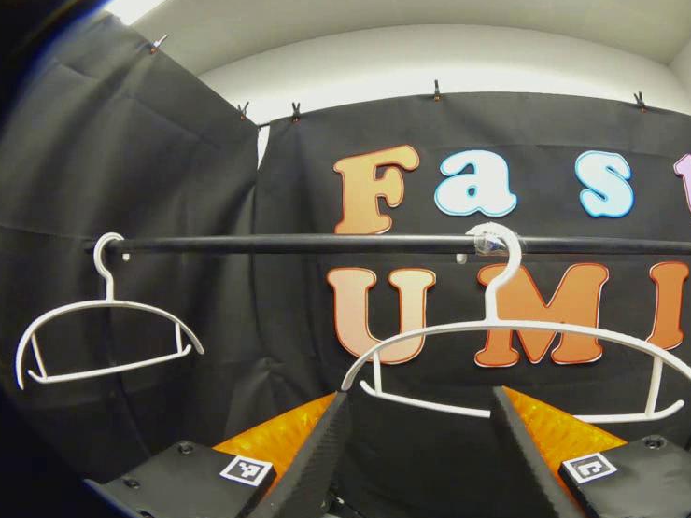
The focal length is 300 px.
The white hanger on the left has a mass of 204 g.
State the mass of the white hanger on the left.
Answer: 204 g
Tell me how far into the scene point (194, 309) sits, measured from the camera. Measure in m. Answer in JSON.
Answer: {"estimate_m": 0.868}
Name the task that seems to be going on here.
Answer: Handling clothes hangers on a rail
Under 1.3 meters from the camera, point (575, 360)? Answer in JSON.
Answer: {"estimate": true}
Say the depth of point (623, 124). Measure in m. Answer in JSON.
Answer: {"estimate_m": 0.567}
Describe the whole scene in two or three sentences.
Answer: Two white hangers hang on a black horizontal rail in front of black cloth that is clipped up along its top edge. Large colorful letters are fixed to the cloth behind the rail. A black and orange two-fingered gripper reaches in from the bottom of the view.
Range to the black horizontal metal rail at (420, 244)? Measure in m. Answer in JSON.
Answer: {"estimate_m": 0.244}
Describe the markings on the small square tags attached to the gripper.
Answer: They have black and white blocky patterns, like printed fiducial markers.
